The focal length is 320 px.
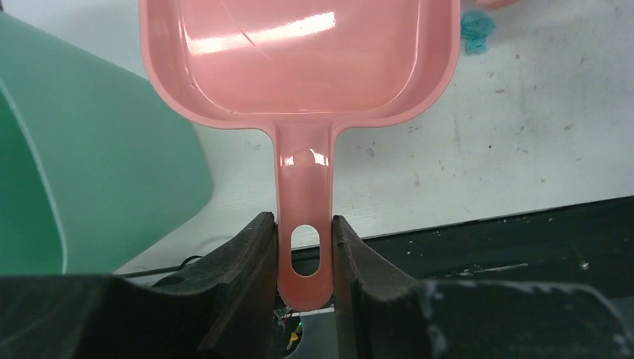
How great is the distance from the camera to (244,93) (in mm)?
151

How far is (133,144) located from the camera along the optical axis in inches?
10.44

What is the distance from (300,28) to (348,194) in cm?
28.9

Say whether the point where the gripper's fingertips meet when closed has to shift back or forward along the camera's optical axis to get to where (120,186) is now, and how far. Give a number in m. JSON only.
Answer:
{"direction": "forward", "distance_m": 0.077}

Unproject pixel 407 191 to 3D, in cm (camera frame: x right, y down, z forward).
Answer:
(11.9, 1.1, 41.5)

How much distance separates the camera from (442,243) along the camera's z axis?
42.1 cm

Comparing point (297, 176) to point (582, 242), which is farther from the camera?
point (582, 242)

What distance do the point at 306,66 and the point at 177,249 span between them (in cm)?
36.9

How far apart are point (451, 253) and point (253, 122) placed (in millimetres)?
371

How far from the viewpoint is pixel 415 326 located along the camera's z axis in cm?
3.2

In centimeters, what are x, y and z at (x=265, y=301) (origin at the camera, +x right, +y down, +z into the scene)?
(-1.6, 3.8, 10.4)

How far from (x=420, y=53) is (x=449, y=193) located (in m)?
0.301

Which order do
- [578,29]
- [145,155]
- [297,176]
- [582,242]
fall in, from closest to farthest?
[297,176], [145,155], [578,29], [582,242]

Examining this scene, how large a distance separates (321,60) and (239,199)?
305mm

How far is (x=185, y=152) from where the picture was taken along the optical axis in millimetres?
366

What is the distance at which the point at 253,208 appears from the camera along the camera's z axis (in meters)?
0.426

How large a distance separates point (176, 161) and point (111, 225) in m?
0.138

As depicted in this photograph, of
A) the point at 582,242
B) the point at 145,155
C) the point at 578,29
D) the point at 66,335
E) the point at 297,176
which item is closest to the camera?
the point at 66,335

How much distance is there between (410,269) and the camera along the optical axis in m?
0.426

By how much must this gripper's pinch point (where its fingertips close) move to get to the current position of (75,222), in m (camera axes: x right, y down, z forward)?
(-0.124, 0.004, 0.023)

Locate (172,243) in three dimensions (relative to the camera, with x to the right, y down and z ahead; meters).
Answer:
(-0.193, 0.081, 0.435)

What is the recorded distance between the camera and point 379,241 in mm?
425

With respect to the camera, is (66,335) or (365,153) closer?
(66,335)

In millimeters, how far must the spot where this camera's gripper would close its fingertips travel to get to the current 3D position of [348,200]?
274

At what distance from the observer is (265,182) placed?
1.380 feet

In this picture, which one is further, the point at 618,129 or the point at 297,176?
the point at 618,129

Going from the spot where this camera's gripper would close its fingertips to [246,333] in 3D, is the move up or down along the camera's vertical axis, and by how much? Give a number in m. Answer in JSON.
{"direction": "down", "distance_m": 0.019}
